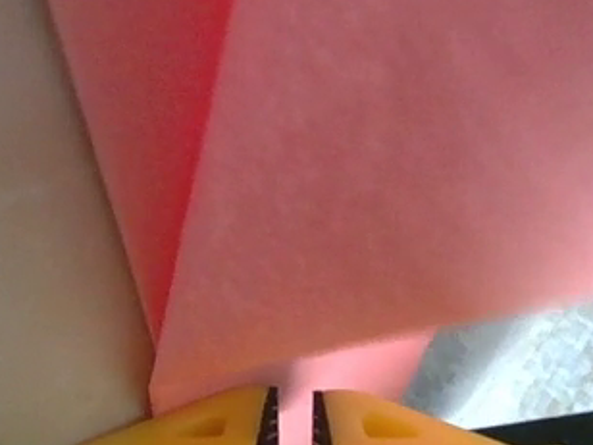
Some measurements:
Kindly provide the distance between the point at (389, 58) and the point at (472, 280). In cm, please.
Approximately 2.2 centimetres.
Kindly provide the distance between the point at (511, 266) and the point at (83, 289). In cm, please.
Approximately 3.8 centimetres.
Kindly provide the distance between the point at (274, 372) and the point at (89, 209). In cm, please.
Approximately 4.2 centimetres.
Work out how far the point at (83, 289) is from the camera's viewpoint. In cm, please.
Estimated at 6.8 centimetres.
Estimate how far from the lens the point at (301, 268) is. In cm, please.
7.0 centimetres.
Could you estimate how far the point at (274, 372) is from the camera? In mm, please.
99 millimetres, roughly.
